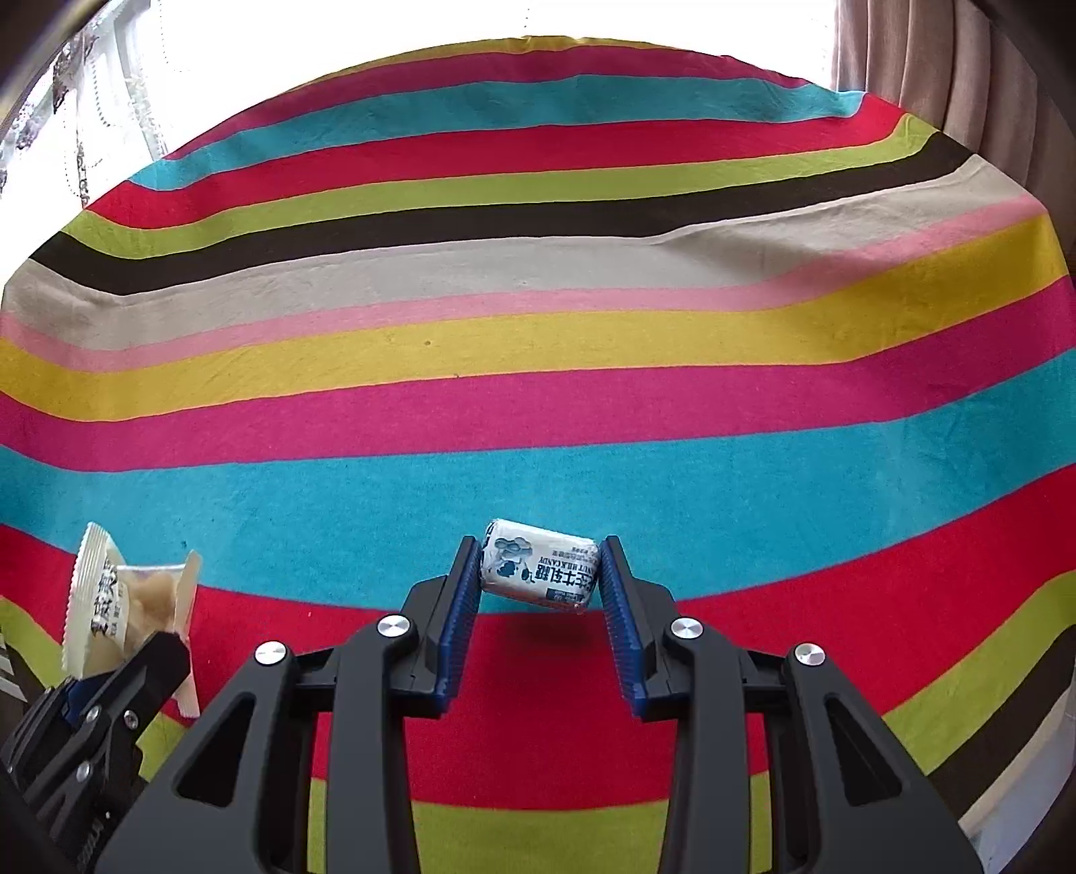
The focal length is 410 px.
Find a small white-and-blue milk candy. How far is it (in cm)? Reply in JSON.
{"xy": [539, 569], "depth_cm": 11.1}
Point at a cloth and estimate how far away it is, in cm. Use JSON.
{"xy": [539, 404], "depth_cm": 17.8}
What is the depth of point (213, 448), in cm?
17.3
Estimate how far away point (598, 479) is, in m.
0.16
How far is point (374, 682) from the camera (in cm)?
6.1
